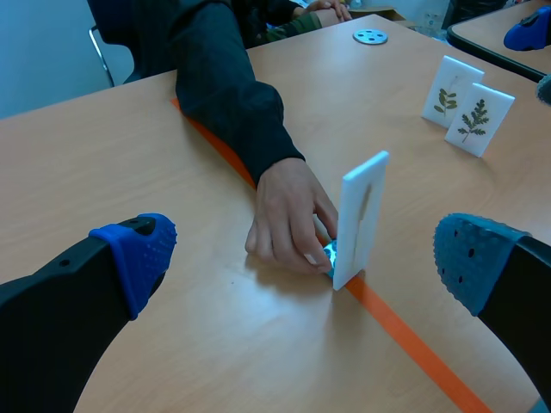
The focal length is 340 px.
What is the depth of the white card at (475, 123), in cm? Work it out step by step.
True size ≈ 8.7 cm
Endpoints: (463, 149), (493, 89)
Apparent size = √((493 - 463)² + (149 - 89)²) = 67 px
Depth = focal length × true size / apparent size = 340 × 8.7 / 67 = 44.1 cm
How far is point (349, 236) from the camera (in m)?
0.278
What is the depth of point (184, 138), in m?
0.476
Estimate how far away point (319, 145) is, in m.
0.473
